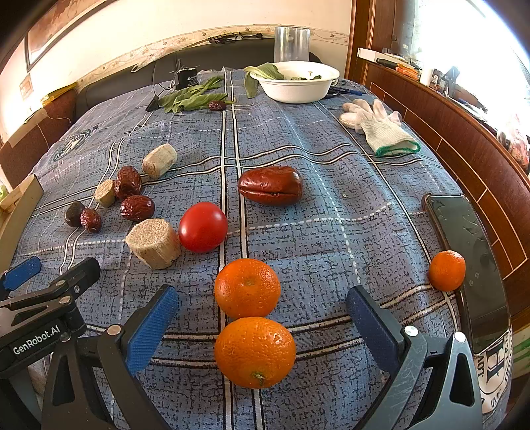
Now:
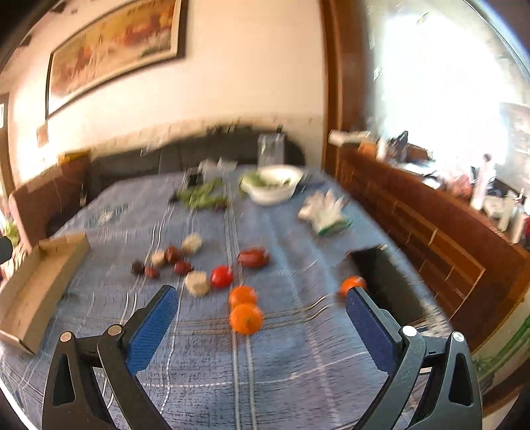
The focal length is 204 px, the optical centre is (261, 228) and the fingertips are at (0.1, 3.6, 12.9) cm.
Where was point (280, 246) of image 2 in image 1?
[318, 166]
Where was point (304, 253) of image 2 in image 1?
[362, 183]
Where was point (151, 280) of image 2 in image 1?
[88, 234]
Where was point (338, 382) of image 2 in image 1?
out of view
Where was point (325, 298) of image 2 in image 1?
[415, 291]
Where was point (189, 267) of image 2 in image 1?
[146, 204]
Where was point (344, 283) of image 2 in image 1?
[437, 259]
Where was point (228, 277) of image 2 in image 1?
[216, 229]
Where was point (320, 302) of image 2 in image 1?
[405, 299]
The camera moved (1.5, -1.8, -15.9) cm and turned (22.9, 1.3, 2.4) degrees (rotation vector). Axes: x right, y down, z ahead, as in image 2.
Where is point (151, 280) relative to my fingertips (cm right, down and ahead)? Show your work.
Same point in image 1: (88, 234)
Lens distortion: too large to triangulate
Estimated depth ≈ 27.8 cm
Right of the camera ≈ -17.1 cm
Down from the camera ≈ 8.2 cm
Offset = (right, down, depth) - fingertips = (-17.1, 8.2, 27.8) - (0.1, 3.6, 12.9) = (-17.2, 4.6, 14.9) cm
If I closed now, would that point be between the fingertips? no
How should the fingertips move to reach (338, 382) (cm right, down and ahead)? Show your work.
Same point in image 1: out of view, so can't triangulate
Estimated depth ≈ 14.2 cm
Right of the camera ≈ 7.3 cm
Down from the camera ≈ 14.7 cm
Offset = (right, down, depth) - fingertips = (7.3, 14.7, 14.2) - (0.1, 3.6, 12.9) = (7.2, 11.1, 1.3) cm
If I closed now, would that point be between the fingertips? no
